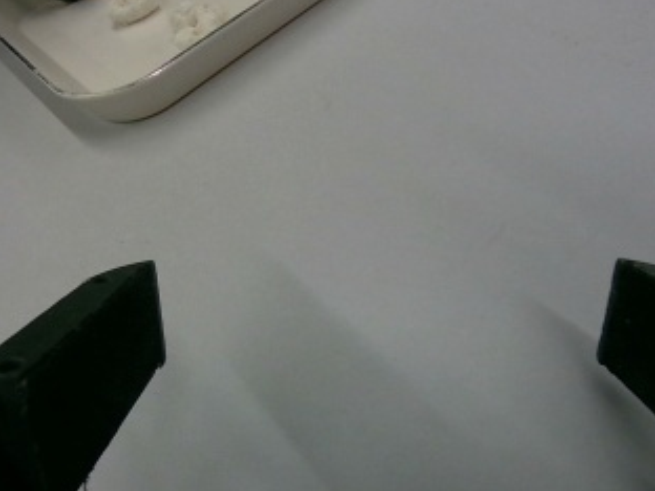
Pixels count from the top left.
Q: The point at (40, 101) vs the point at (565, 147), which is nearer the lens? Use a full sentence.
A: From the camera's viewpoint, the closer of the point at (40, 101) and the point at (565, 147) is the point at (565, 147).
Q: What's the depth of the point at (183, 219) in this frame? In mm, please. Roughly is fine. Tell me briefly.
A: The depth of the point at (183, 219) is 145 mm.
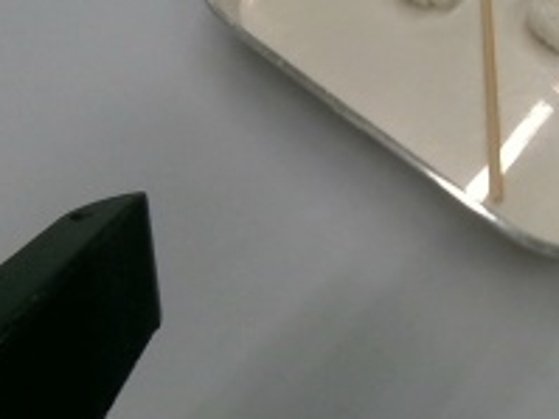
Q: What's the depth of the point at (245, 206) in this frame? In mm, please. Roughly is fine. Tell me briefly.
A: The depth of the point at (245, 206) is 162 mm.
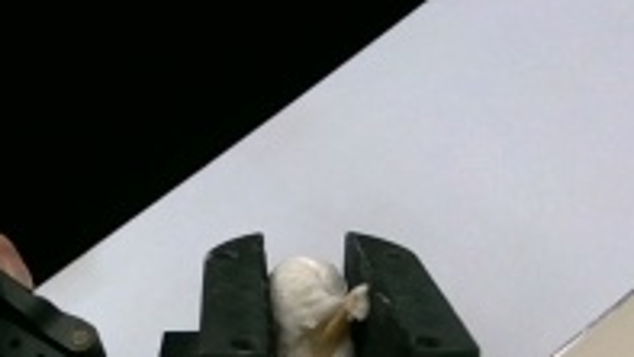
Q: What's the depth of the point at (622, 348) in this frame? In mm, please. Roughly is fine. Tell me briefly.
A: The depth of the point at (622, 348) is 224 mm.
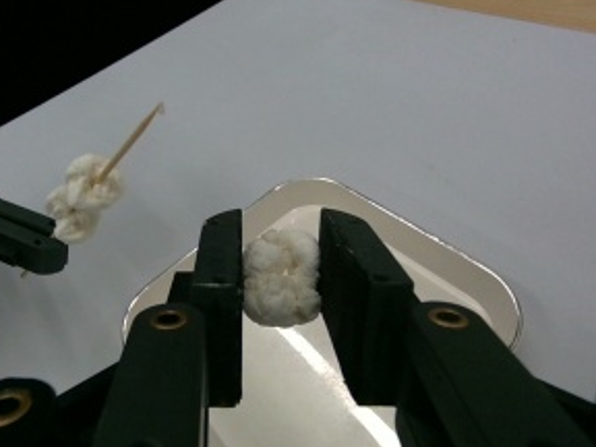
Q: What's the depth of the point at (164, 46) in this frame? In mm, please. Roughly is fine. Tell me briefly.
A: The depth of the point at (164, 46) is 505 mm.
